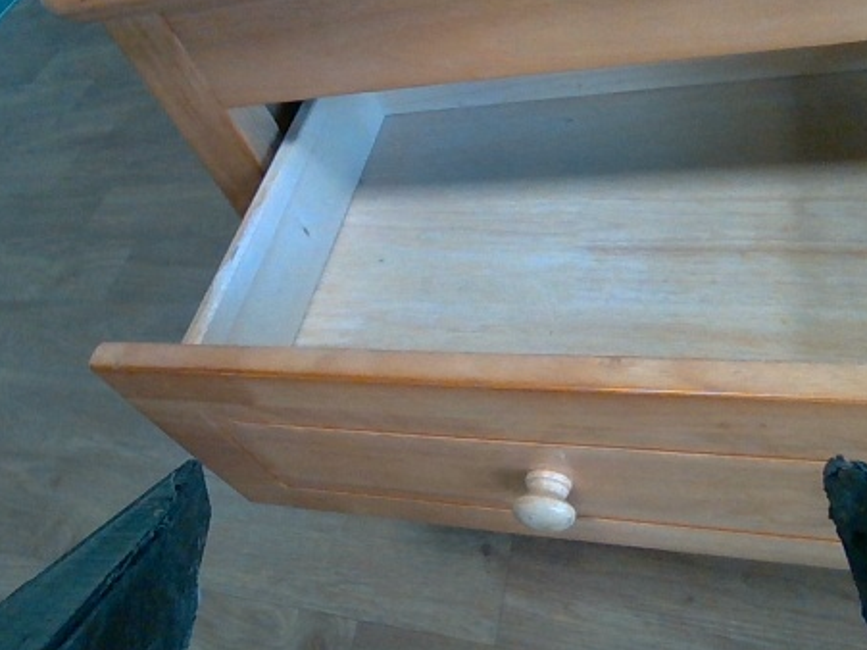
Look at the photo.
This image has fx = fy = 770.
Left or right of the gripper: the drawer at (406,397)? left
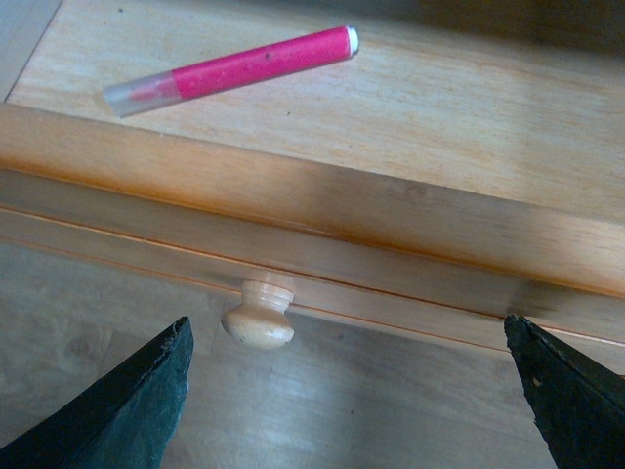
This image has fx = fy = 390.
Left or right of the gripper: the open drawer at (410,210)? right
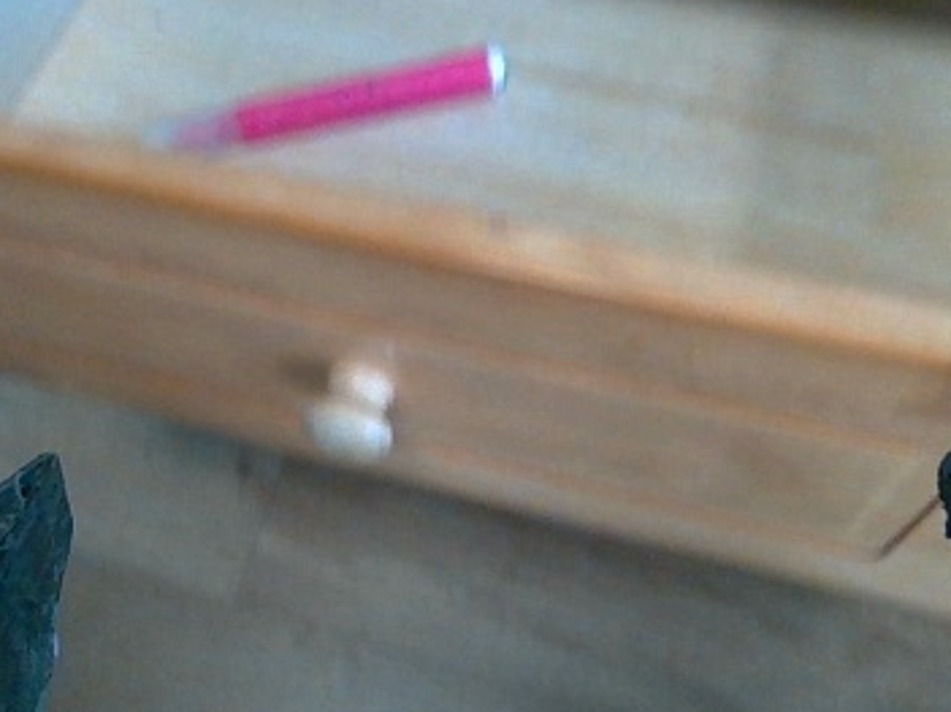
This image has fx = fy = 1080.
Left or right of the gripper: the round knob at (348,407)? left
